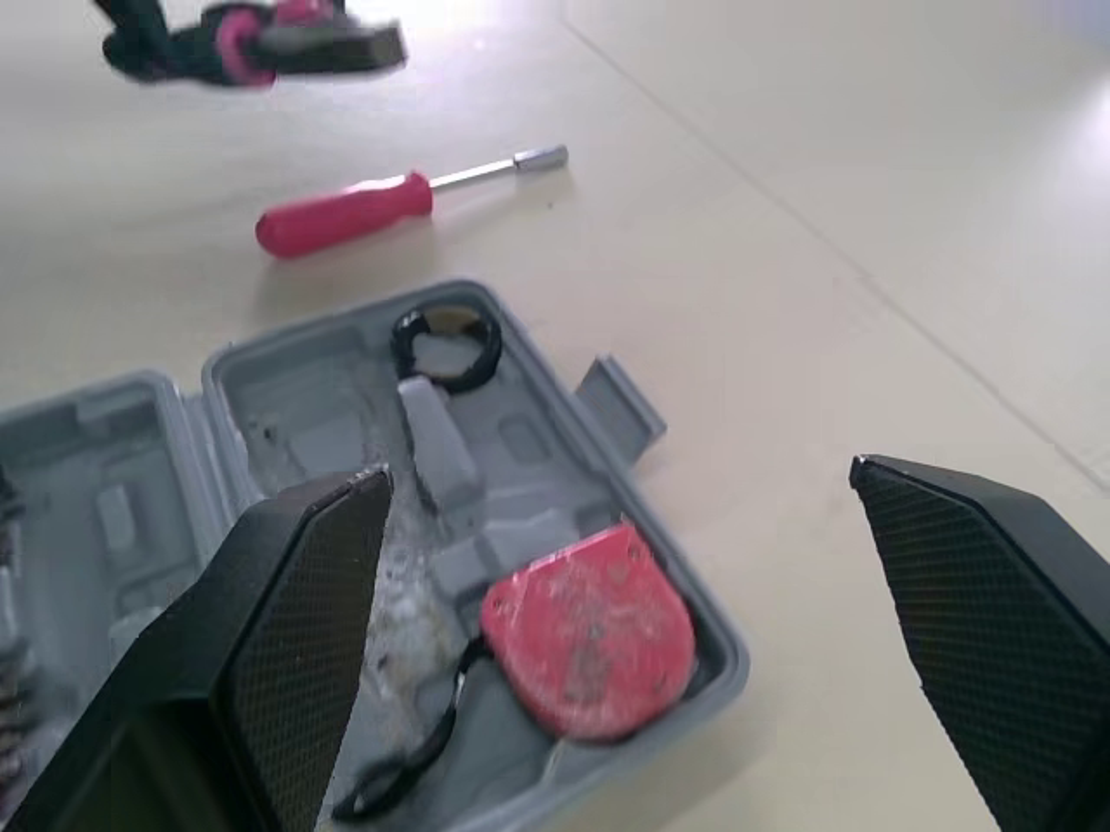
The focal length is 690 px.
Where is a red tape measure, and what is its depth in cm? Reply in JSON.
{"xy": [587, 635], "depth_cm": 20.3}
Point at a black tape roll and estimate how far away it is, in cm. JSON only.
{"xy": [446, 342], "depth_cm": 28.9}
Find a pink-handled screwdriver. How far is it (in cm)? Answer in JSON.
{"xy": [349, 212], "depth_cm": 33.3}
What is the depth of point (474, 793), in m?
0.182
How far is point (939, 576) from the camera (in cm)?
8.1
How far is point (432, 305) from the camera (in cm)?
28.9
